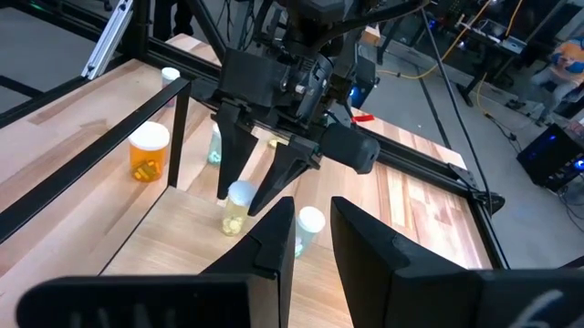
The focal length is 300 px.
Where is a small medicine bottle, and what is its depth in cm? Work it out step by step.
Location: (242, 189)
Edge pixels: (226, 204), (248, 212)
Size in pixels = √((248 - 226)² + (212 - 204)²) = 23 px
Real size ≈ 2.1 cm
Distance = focal length · real size / size in pixels = 300 · 2.1 / 23 = 27.4 cm
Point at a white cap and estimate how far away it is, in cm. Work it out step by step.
Location: (149, 138)
Edge pixels: (140, 149), (163, 125)
Size in pixels = √((163 - 140)² + (149 - 125)²) = 33 px
Real size ≈ 4.1 cm
Distance = focal length · real size / size in pixels = 300 · 4.1 / 33 = 37.3 cm
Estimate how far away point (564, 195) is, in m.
2.755
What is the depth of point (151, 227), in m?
0.286
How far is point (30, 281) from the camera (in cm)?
26.0
